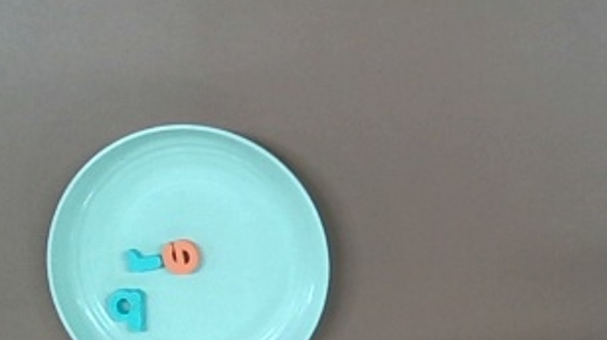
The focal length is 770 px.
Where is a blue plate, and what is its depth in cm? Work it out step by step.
Location: (228, 323)
Edge pixels: (48, 263), (329, 263)
Size in the image = 329 - 48 = 281 px
Actual size ≈ 19.8 cm
Depth = focal length · actual size / size in the image = 770 · 19.8 / 281 = 54.3 cm
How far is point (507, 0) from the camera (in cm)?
52.2
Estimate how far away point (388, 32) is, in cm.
52.8
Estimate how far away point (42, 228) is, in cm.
55.9
